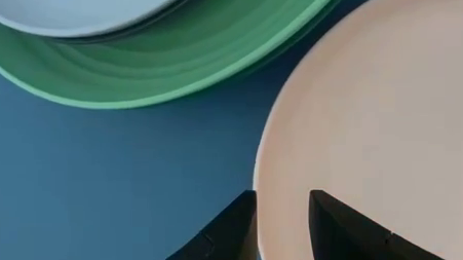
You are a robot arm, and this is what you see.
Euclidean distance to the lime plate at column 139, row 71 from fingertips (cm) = 10
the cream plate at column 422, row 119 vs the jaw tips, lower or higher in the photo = higher
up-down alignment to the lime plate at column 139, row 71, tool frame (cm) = up by 4
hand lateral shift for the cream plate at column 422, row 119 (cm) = right by 7
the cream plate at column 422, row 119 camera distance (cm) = 15
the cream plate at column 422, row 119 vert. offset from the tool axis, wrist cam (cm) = up by 2
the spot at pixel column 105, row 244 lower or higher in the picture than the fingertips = lower
